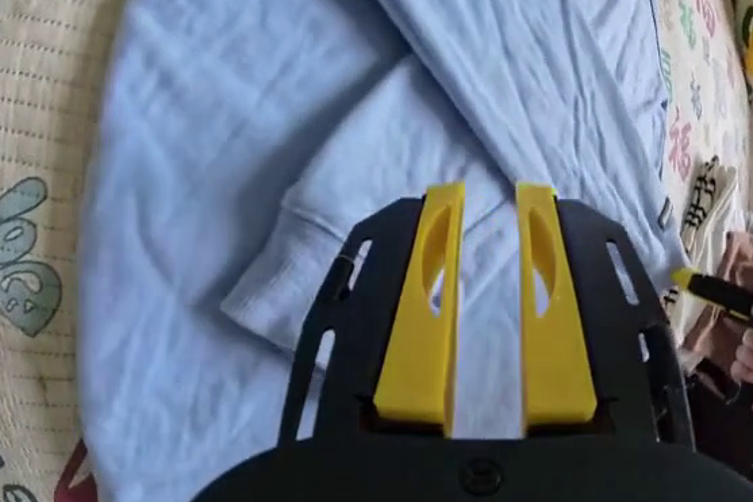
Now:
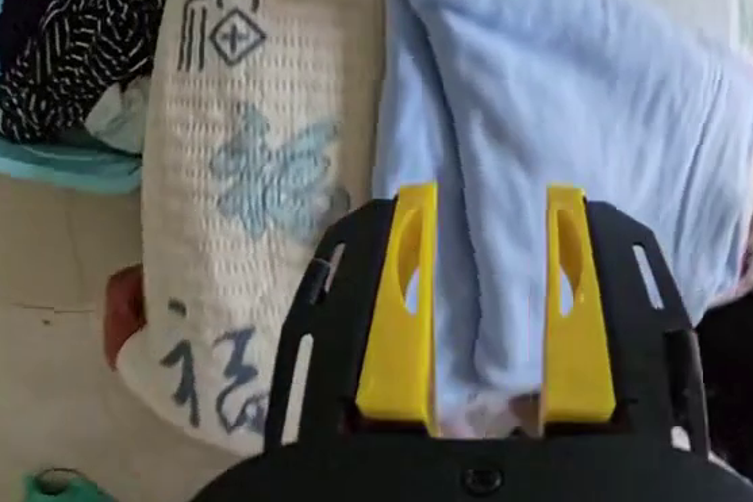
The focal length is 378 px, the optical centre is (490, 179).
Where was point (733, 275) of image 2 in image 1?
hidden
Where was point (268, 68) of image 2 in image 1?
out of view
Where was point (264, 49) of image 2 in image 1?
out of view
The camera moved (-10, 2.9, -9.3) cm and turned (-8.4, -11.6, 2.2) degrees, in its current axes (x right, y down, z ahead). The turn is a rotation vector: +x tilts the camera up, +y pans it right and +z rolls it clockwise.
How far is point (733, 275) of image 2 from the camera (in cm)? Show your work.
Same point in image 1: hidden, so can't triangulate
Estimated depth ≈ 62.6 cm
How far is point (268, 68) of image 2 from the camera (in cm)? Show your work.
Same point in image 1: out of view, so can't triangulate
Estimated depth ≈ 21.8 cm
